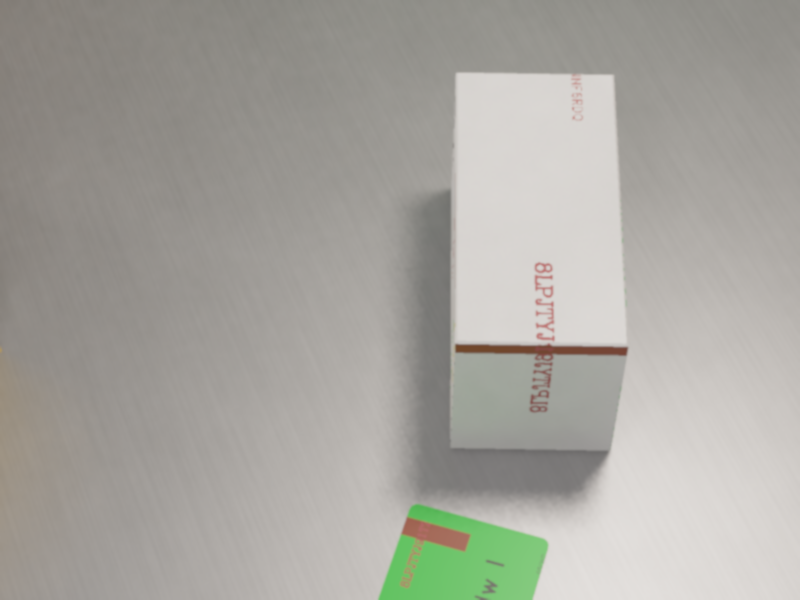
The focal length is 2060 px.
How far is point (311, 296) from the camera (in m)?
0.829
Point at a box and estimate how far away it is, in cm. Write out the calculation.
Position in the image: (536, 263)
Endpoints: (539, 448), (540, 74)
Span in the image = sqrt((540 - 539)^2 + (448 - 74)^2) = 374 px
Real span: about 14.4 cm
Depth = focal length * real span / span in the image = 2060 * 14.4 / 374 = 79.3 cm
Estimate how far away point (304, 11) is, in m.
0.917
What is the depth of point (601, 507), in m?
0.775
